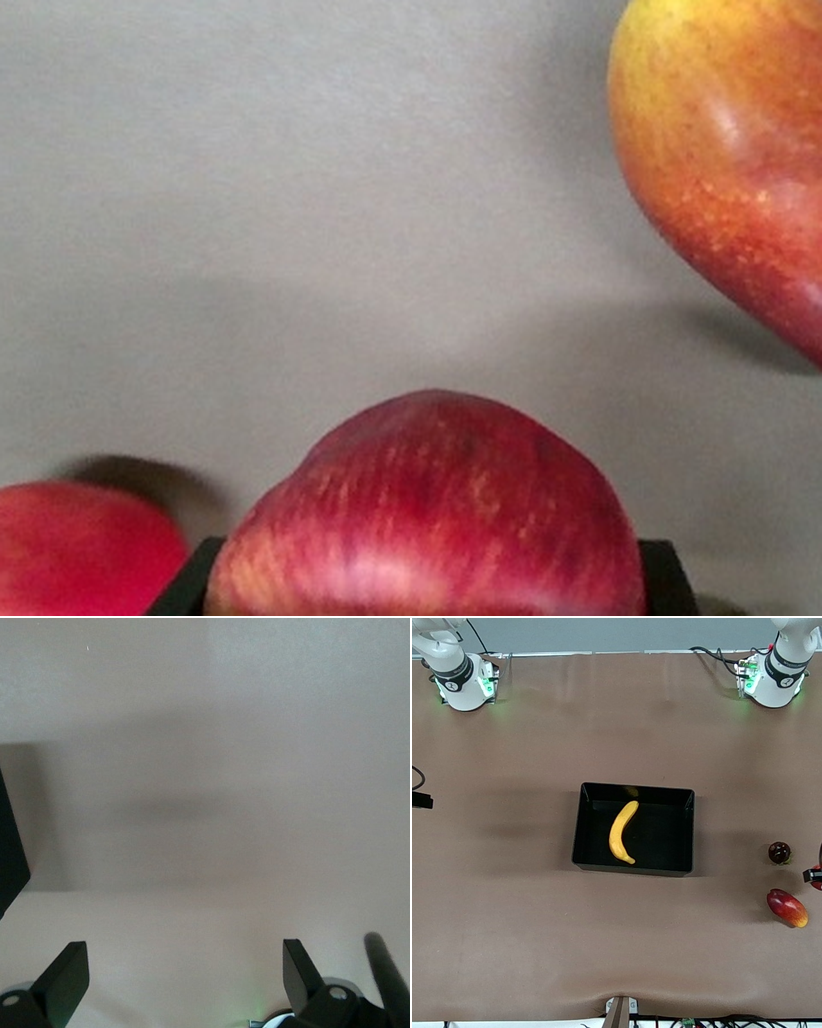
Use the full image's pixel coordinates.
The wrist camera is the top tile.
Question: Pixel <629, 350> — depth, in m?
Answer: 0.236 m

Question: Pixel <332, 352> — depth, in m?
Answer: 0.255 m

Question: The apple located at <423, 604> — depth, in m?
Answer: 0.115 m

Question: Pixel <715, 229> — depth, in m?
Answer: 0.177 m

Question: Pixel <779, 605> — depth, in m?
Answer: 0.244 m

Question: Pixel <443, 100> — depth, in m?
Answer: 0.230 m

